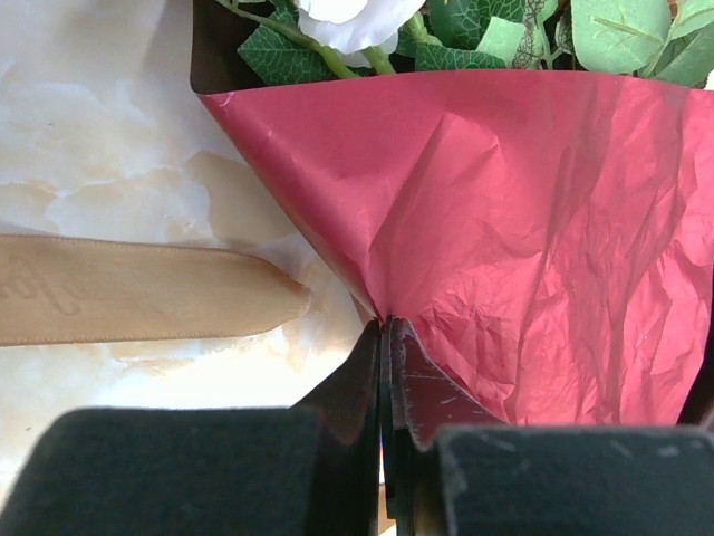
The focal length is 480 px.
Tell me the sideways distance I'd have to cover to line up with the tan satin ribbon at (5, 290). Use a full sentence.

The lateral shift required before the jaws line up with the tan satin ribbon at (5, 290) is 0.089 m left.

